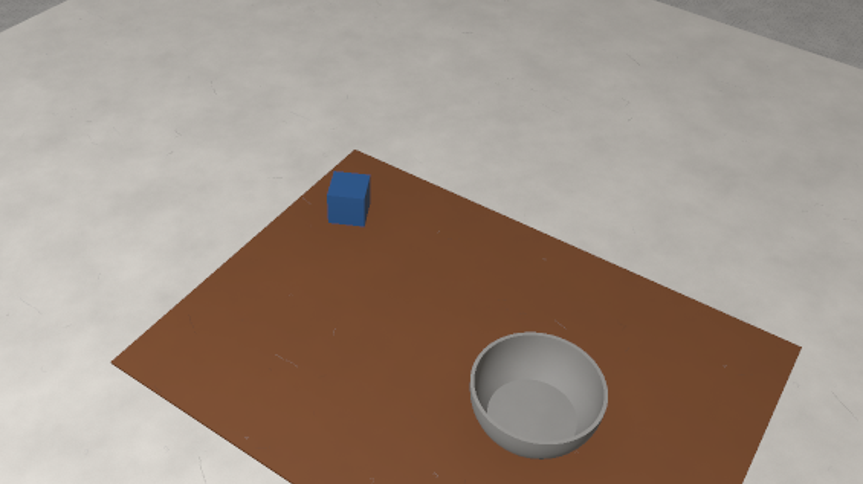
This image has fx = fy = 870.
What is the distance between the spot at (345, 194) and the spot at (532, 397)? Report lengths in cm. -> 25.1 cm
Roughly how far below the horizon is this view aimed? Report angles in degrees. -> 44°
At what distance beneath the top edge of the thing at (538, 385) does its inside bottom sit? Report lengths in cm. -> 3.8 cm
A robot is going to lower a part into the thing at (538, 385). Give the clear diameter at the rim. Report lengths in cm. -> 9.2 cm
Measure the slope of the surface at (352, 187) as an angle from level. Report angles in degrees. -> 0°
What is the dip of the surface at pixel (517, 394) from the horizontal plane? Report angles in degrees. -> 0°
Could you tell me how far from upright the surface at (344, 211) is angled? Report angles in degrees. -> 0°
